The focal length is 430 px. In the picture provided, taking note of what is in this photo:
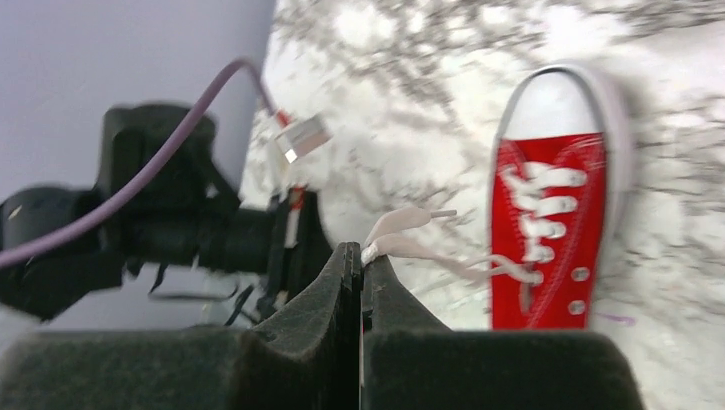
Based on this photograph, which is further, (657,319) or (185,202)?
(185,202)

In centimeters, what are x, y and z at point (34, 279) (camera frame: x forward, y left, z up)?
(27.7, 20.5, -4.6)

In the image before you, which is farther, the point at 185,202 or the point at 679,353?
the point at 185,202

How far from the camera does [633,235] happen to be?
0.259m

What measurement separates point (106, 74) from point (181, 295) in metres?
0.364

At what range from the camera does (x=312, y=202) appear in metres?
0.364

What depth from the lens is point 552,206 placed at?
246mm

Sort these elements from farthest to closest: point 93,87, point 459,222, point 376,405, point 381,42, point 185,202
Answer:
1. point 93,87
2. point 381,42
3. point 459,222
4. point 185,202
5. point 376,405

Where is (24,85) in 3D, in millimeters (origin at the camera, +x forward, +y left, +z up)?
(528, 404, 143)

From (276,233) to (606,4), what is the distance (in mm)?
283

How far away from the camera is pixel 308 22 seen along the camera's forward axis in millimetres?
548

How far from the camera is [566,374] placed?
31mm

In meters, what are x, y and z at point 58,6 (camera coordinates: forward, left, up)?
(0.520, 0.360, 0.235)

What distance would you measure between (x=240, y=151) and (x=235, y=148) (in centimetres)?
1.1

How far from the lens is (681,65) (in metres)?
0.242

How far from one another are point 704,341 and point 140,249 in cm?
36.7

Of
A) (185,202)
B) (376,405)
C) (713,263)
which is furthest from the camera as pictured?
(185,202)

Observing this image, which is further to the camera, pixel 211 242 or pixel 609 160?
pixel 211 242

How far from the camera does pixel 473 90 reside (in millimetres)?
354

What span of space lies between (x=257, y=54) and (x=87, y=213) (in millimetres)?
444

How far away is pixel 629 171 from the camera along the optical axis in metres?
0.249

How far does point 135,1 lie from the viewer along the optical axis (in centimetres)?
56.3

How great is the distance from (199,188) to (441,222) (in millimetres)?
197
